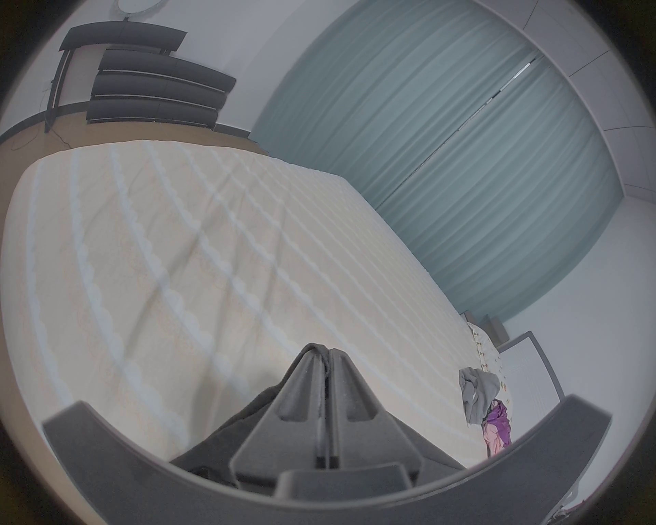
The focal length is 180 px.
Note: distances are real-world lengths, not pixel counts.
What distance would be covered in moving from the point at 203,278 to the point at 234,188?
228 mm

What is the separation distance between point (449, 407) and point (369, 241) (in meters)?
0.602

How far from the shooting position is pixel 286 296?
26.0 centimetres

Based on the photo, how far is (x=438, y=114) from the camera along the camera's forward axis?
0.970 meters

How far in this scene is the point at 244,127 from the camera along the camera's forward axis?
5.293 feet

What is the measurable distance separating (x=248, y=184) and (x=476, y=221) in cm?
159.4

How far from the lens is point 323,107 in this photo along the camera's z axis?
50.90 inches

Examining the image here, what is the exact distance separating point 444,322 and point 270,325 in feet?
2.770

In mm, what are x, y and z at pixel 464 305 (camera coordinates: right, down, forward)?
(1327, 409, 1427)

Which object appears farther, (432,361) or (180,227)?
(432,361)

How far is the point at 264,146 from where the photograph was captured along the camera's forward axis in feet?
5.554

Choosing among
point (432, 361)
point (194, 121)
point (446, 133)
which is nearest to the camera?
point (432, 361)

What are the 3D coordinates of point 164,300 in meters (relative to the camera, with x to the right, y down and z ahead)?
(-0.169, 0.040, 0.144)

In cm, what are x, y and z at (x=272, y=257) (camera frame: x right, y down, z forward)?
(-9.0, -0.9, 28.8)

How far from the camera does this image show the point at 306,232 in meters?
0.405

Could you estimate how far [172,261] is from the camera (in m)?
0.170

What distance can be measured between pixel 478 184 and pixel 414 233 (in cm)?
66.8

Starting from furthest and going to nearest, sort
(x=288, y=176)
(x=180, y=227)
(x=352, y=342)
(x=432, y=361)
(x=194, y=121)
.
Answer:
(x=194, y=121) > (x=288, y=176) > (x=432, y=361) > (x=352, y=342) > (x=180, y=227)

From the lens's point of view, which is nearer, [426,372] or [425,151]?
[426,372]

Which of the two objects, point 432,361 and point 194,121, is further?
point 194,121

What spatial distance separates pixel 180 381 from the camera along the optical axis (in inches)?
4.49

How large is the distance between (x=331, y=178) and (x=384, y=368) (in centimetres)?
94.0

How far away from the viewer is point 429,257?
140.6 cm
